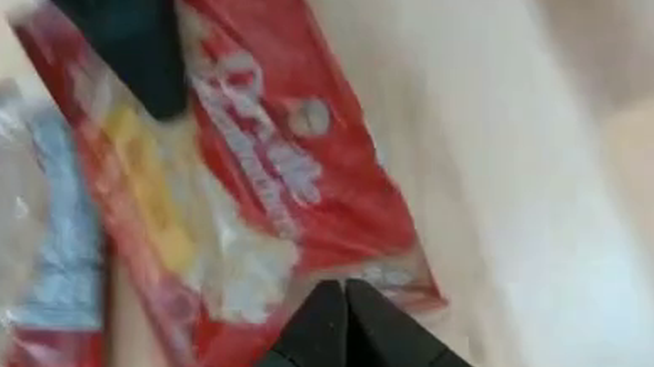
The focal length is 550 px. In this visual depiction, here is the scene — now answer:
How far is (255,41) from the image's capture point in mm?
177

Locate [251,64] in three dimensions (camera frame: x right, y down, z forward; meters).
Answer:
(-0.025, -0.038, 0.177)

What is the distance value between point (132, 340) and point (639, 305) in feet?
0.596

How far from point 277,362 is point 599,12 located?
0.641ft

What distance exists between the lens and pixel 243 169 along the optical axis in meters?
0.179

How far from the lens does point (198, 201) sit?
0.182 meters

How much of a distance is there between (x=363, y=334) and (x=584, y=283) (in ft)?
0.411

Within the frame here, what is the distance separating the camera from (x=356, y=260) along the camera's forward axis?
6.89 inches

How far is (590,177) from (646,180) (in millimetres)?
16

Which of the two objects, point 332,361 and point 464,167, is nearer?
point 332,361

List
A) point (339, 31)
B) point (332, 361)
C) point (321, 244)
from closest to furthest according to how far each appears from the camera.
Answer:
point (332, 361), point (321, 244), point (339, 31)

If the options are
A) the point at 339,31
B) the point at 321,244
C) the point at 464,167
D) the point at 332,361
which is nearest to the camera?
the point at 332,361

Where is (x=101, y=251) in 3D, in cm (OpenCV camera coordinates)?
(-9.4, 2.9, 22.0)

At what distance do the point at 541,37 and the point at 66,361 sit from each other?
0.221m

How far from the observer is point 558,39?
21.0cm

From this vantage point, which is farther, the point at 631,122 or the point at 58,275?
the point at 58,275

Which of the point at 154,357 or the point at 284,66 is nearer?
the point at 284,66

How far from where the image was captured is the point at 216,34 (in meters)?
0.177

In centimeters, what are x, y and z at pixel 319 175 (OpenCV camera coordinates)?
(-0.3, -0.2, 17.6)

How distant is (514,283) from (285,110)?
0.095 m

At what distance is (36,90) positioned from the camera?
272 millimetres

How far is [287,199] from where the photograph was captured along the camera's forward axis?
0.581 ft

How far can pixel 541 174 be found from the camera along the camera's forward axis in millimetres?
194
